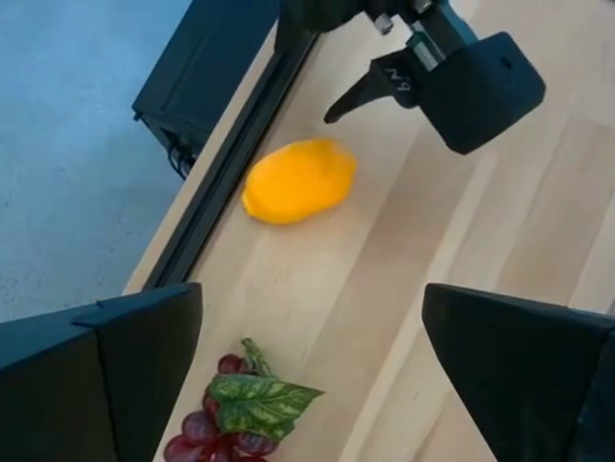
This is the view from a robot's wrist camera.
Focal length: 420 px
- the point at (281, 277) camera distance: 29.0 cm.
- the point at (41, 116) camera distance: 115.8 cm.
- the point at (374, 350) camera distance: 28.3 cm.
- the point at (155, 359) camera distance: 7.8 cm.
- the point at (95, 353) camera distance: 6.0 cm.
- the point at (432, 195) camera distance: 30.6 cm.
